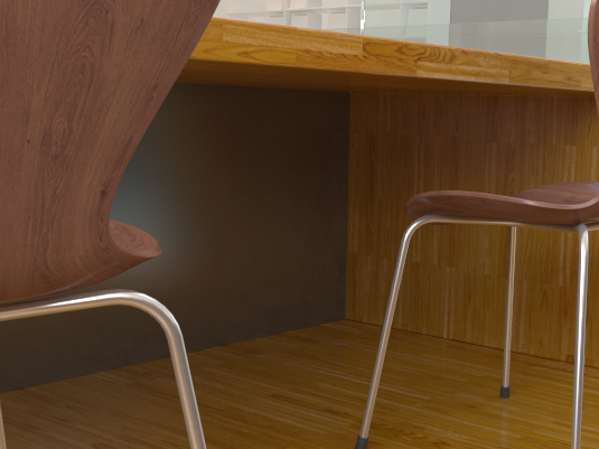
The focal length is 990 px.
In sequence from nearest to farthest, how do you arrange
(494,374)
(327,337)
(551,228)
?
(551,228) < (494,374) < (327,337)

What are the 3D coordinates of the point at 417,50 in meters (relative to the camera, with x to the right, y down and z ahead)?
(0.17, -0.24, 1.40)

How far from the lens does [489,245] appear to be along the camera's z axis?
215cm

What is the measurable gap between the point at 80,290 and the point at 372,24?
1001 mm

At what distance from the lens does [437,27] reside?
2318mm

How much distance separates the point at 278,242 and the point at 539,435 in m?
0.88

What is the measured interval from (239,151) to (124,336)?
0.47 metres

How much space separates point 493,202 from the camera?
4.31 feet

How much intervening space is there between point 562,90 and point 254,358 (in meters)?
0.82

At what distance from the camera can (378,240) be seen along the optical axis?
2.37m

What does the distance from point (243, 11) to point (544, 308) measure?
9556mm

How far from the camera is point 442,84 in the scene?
65.1 inches

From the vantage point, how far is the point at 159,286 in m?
2.03

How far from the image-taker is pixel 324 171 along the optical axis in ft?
7.73

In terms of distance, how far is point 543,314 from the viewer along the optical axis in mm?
2067

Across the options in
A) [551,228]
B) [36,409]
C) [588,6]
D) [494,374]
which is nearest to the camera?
[551,228]

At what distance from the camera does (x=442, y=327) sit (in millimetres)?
2253

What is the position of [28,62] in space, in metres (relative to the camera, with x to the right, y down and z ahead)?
(-0.17, -0.10, 0.65)

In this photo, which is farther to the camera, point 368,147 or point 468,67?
point 368,147

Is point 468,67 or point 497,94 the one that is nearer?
point 468,67

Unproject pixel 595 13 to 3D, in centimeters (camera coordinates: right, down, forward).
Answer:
(36, -26, 119)

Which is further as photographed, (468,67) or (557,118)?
(557,118)

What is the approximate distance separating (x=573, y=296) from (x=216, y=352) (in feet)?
2.49
